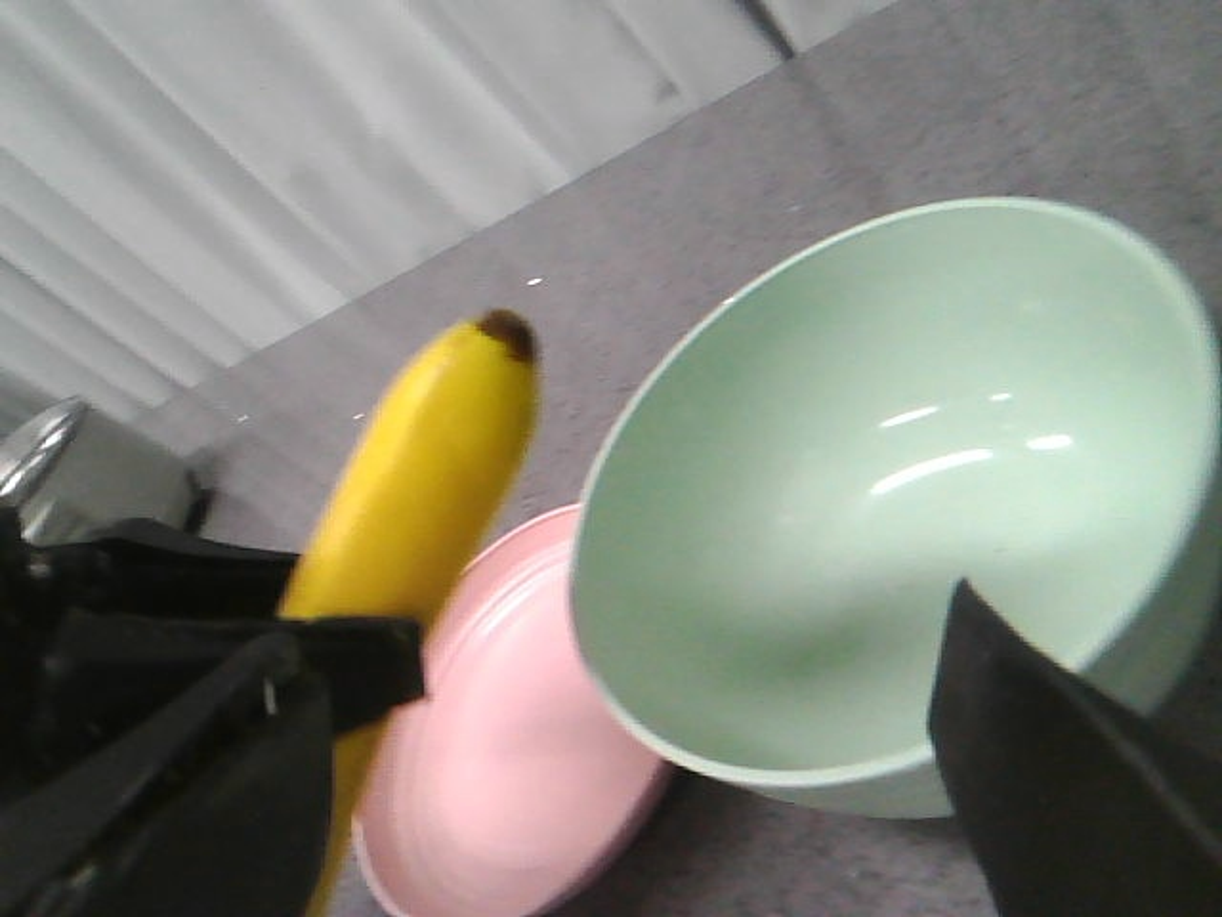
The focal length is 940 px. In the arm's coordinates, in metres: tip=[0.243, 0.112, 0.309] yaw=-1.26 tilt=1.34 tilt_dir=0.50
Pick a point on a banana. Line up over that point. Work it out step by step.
Banana: pixel (434, 463)
Going straight down, the gripper lands: below the picture
Offset right in the picture: about -0.064 m
Offset up in the picture: about 0.102 m
Picture right, in the arm's axes = (cos(yaw), sin(yaw)) = (cos(-1.26), sin(-1.26)) = (0.306, -0.952)
Picture up, in the arm's axes = (-sin(yaw), cos(yaw)) = (0.952, 0.306)
Move = offset right * picture right + offset up * picture up = -0.064 * (0.306, -0.952) + 0.102 * (0.952, 0.306) = (0.078, 0.092) m
Goal = tip + move = (0.243, 0.112) + (0.078, 0.092) = (0.321, 0.204) m
Distance to move = sqrt(0.078^2 + 0.092^2) = 0.121 m
Lined up before the move (within 0.02 m)? 0.121 >= 0.02, so no
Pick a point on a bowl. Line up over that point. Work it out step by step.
Bowl: pixel (969, 386)
Going straight down, the gripper lands: below the picture
Offset right in the picture: about 0.037 m
Offset up in the picture: about 0.206 m
Picture right, in the arm's axes = (cos(yaw), sin(yaw)) = (cos(-1.26), sin(-1.26)) = (0.306, -0.952)
Picture up, in the arm's axes = (-sin(yaw), cos(yaw)) = (0.952, 0.306)
Move = offset right * picture right + offset up * picture up = 0.037 * (0.306, -0.952) + 0.206 * (0.952, 0.306) = (0.207, 0.028) m
Goal = tip + move = (0.243, 0.112) + (0.207, 0.028) = (0.450, 0.140) m
Distance to move = sqrt(0.207^2 + 0.028^2) = 0.209 m
Lined up before the move (within 0.02 m)? 0.209 >= 0.02, so no
